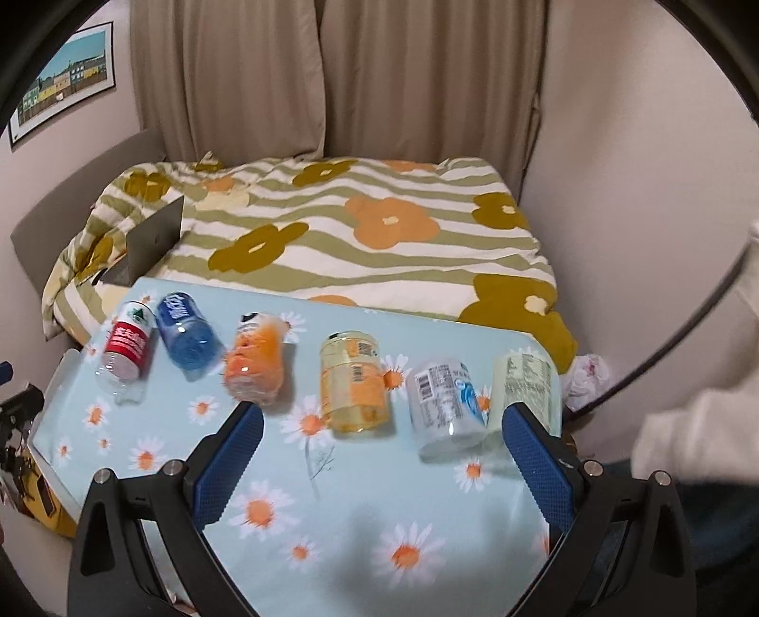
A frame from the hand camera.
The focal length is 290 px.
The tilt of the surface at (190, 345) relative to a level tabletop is 84 degrees.
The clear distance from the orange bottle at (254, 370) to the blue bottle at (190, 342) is 4.5cm.
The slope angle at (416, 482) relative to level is 0 degrees.
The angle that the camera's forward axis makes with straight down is 43 degrees.
